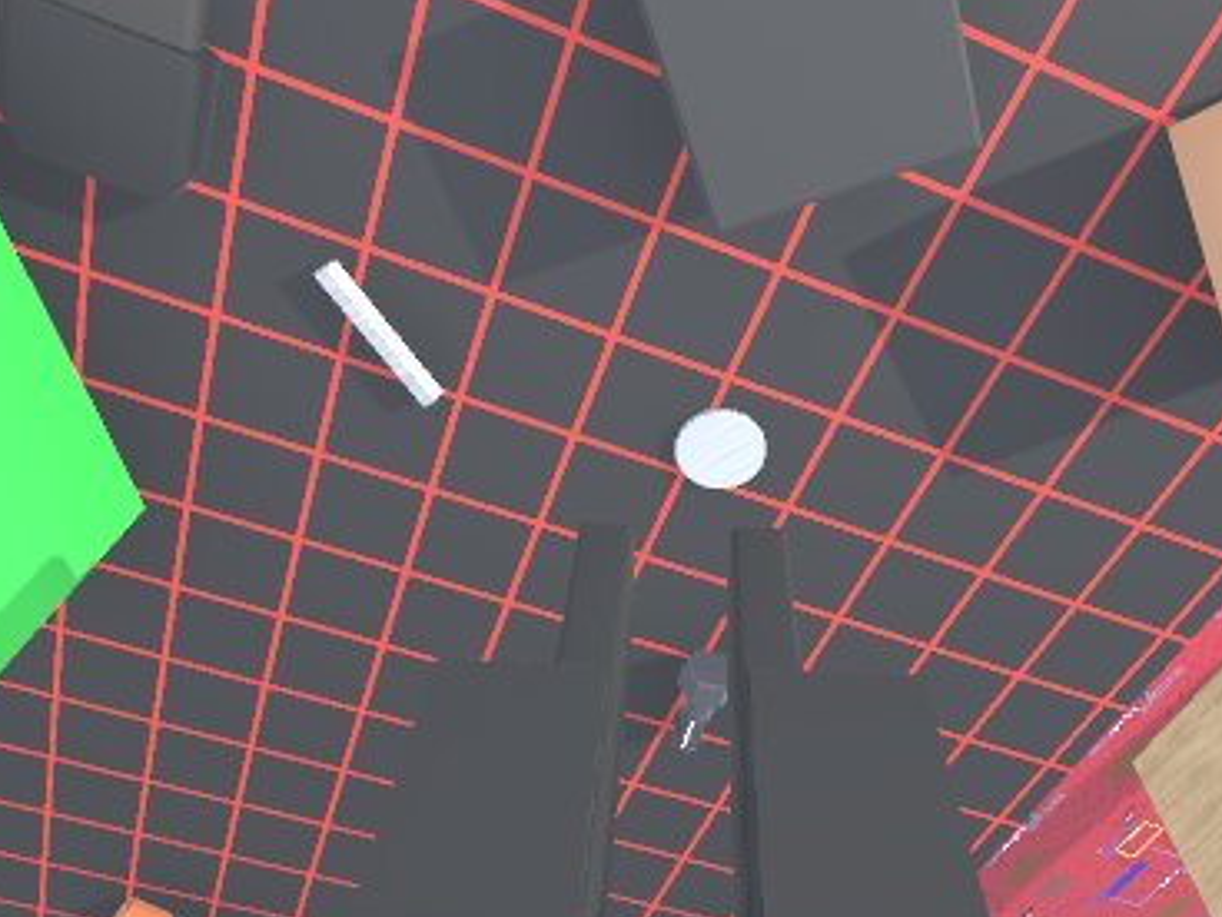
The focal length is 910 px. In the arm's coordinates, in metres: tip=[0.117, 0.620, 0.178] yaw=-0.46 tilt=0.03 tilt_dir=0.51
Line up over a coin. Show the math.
Coin: at (718, 450)
Where the gripper would land: (682, 310)
Offset right in the picture ≈ 0.009 m
Offset up in the picture ≈ -0.031 m
Picture right, in the arm's axes = (cos(yaw), sin(yaw)) = (cos(-0.46), sin(-0.46)) = (0.896, -0.444)
Picture up, in the arm's axes = (-sin(yaw), cos(yaw)) = (0.444, 0.896)
Move = offset right × picture right + offset up × picture up = 0.009 × (0.896, -0.444) + (-0.031) × (0.444, 0.896) = (-0.006, -0.032) m
Target = tip + move = (0.117, 0.620) + (-0.006, -0.032) = (0.111, 0.588) m
Distance to move = √((-0.006)² + (-0.032)²) = 0.033 m
Already lined up (within 0.02 m)? 0.033 ≥ 0.02, so no
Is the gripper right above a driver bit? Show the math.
Driver bit: at (376, 330)
Where the gripper would land: (682, 310)
Offset right in the picture ≈ -0.061 m
Offset up in the picture ≈ -0.003 m
Picture right, in the arm's axes = (cos(yaw), sin(yaw)) = (cos(-0.46), sin(-0.46)) = (0.896, -0.444)
Picture up, in the arm's axes = (-sin(yaw), cos(yaw)) = (0.444, 0.896)
Move = offset right × picture right + offset up × picture up = -0.061 × (0.896, -0.444) + (-0.003) × (0.444, 0.896) = (-0.056, 0.024) m
Target = tip + move = (0.117, 0.620) + (-0.056, 0.024) = (0.061, 0.644) m
Distance to move = √((-0.056)² + 0.024²) = 0.061 m
Lined up (within 0.02 m)? 0.061 ≥ 0.02, so no
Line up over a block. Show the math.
Block: at (811, 38)
Where the gripper would land: (682, 310)
Offset right in the picture ≈ 0.019 m
Offset up in the picture ≈ 0.055 m
Picture right, in the arm's axes = (cos(yaw), sin(yaw)) = (cos(-0.46), sin(-0.46)) = (0.896, -0.444)
Picture up, in the arm's axes = (-sin(yaw), cos(yaw)) = (0.444, 0.896)
Move = offset right × picture right + offset up × picture up = 0.019 × (0.896, -0.444) + 0.055 × (0.444, 0.896) = (0.041, 0.041) m
Target = tip + move = (0.117, 0.620) + (0.041, 0.041) = (0.158, 0.661) m
Distance to move = √(0.041² + 0.041²) = 0.058 m
Already lined up (within 0.02 m)? 0.058 ≥ 0.02, so no
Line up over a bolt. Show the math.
Bolt: at (698, 696)
Where the gripper would land: (682, 310)
Offset right in the picture ≈ 0.007 m
Offset up in the picture ≈ -0.095 m
Picture right, in the arm's axes = (cos(yaw), sin(yaw)) = (cos(-0.46), sin(-0.46)) = (0.896, -0.444)
Picture up, in the arm's axes = (-sin(yaw), cos(yaw)) = (0.444, 0.896)
Move = offset right × picture right + offset up × picture up = 0.007 × (0.896, -0.444) + (-0.095) × (0.444, 0.896) = (-0.036, -0.088) m
Target = tip + move = (0.117, 0.620) + (-0.036, -0.088) = (0.081, 0.532) m
Distance to move = √((-0.036)² + (-0.088)²) = 0.095 m
Already lined up (within 0.02 m)? 0.095 ≥ 0.02, so no
